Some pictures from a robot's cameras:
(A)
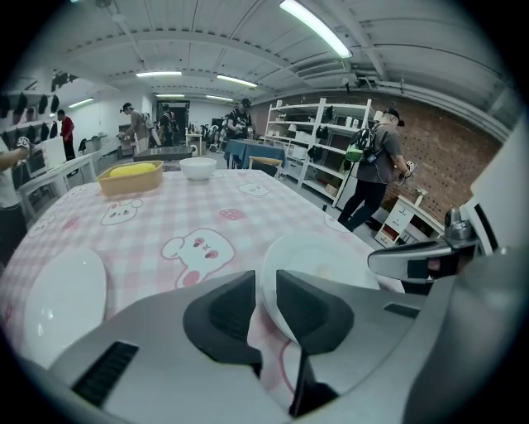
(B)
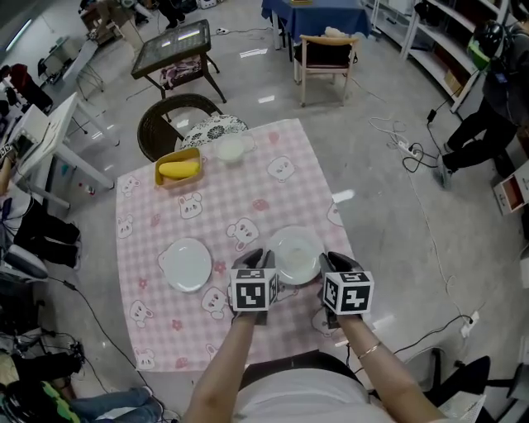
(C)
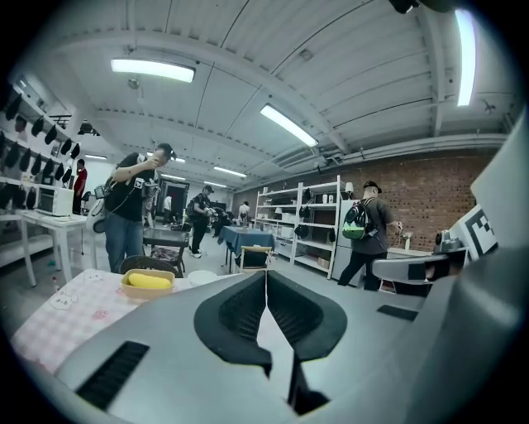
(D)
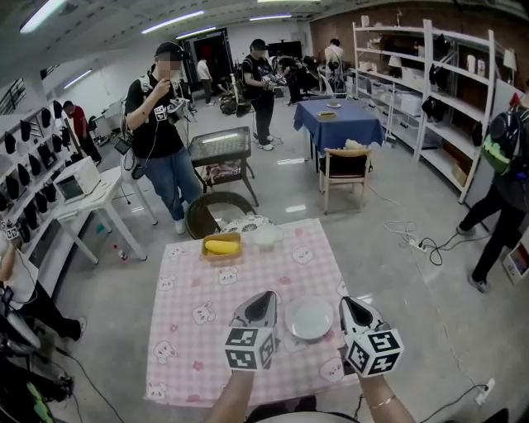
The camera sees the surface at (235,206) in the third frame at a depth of five hundred seventy-five centimetres.
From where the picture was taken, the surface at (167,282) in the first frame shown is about ten centimetres away.
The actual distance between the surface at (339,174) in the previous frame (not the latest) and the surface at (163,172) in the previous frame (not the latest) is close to six hundred sixty-five centimetres.
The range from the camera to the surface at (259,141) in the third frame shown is three hundred ten centimetres.
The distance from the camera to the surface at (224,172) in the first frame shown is forty-one centimetres.
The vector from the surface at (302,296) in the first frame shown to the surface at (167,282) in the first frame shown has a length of thirteen centimetres.
